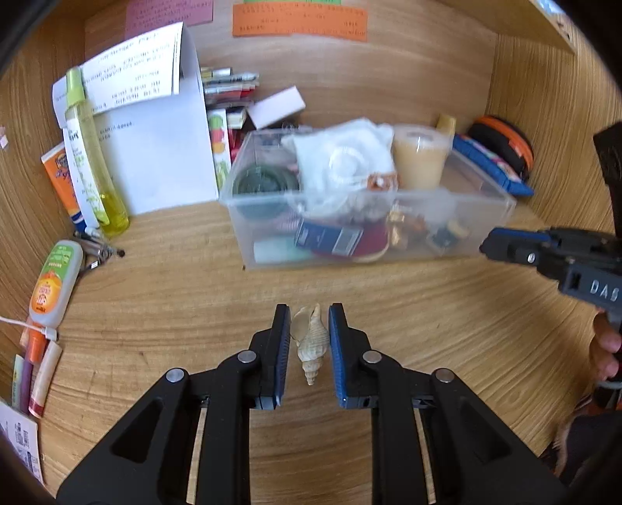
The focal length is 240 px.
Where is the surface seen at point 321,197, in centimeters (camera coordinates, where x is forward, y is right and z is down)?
(14.8, 0.6, -3.4)

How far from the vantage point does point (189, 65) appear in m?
0.15

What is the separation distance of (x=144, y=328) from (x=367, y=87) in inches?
17.49

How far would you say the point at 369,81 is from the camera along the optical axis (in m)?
0.32

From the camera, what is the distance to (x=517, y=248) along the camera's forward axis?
0.11 metres

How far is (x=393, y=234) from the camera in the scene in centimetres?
18.3

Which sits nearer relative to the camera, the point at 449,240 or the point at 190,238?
the point at 449,240

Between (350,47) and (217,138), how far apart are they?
0.26 meters

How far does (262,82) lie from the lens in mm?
293

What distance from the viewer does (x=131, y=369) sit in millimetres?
121

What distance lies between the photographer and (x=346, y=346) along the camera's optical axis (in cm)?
8.4

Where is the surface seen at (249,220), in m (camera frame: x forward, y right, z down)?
(0.157, -0.042, -0.021)

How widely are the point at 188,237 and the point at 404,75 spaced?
42.7 cm

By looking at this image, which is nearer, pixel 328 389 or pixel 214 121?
pixel 328 389

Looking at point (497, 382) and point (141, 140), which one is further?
point (141, 140)

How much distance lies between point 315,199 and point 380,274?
0.303 ft

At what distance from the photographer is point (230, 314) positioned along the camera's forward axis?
166 mm

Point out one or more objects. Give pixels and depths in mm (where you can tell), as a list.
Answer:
- wooden desk (163, 303): 167 mm
- pale spiral seashell (311, 343): 112 mm
- bin (501, 202): 163 mm
- yellow bottle (93, 163)
